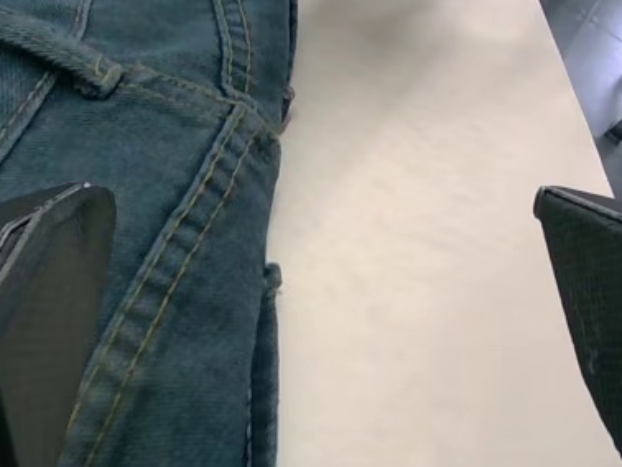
* **less depth (the spot at (204, 397) vs the spot at (91, 22)):** The spot at (204, 397).
* **distance camera to the spot at (89, 328):** 9 cm.
* **depth order the spot at (270, 265) vs the spot at (162, 306) - farther:** The spot at (270, 265).
* **depth reading for the spot at (10, 232):** 7 cm.
* **spatial distance the spot at (10, 232) to the spot at (89, 328):** 2 cm.
* **measured depth of the spot at (418, 244):** 22 cm.
* **dist the spot at (91, 22) to the spot at (204, 397):** 13 cm.
* **estimated 3D distance, the spot at (418, 244) to the spot at (270, 265):** 6 cm.
